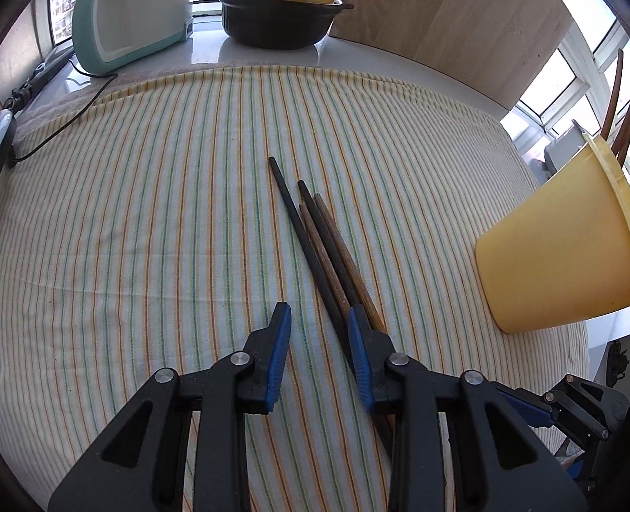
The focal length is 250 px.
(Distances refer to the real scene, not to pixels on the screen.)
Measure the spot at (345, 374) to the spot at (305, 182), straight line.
approx. 4.7 inches
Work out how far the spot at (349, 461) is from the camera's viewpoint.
approx. 4.1 inches
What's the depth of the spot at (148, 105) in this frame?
approx. 6.0 inches
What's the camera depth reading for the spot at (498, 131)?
approx. 11.9 inches
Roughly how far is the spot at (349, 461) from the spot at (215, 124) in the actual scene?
approx. 9.4 inches
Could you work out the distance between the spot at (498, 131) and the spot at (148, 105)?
approx. 19.1 inches
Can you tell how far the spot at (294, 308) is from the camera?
approx. 5.1 inches
